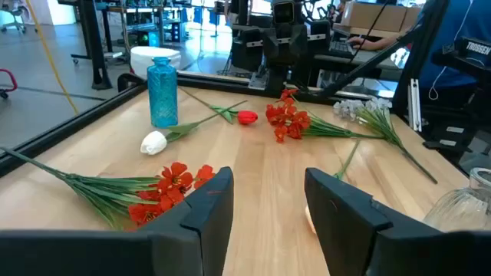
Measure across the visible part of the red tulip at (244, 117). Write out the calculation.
True size ≈ 4.3 cm
Edge pixels: (238, 117), (257, 117)
Apparent size = 257 − 238 = 19 px
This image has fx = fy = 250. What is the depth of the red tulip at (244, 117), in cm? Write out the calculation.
Distance = focal length × true size ÷ apparent size = 250 × 4.3 ÷ 19 = 56.6 cm
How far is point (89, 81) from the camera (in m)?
3.440
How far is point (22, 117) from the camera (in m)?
2.355
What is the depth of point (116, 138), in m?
0.457
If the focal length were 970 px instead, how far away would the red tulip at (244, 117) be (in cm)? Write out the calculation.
Distance = focal length × true size ÷ apparent size = 970 × 4.3 ÷ 19 = 219.5 cm
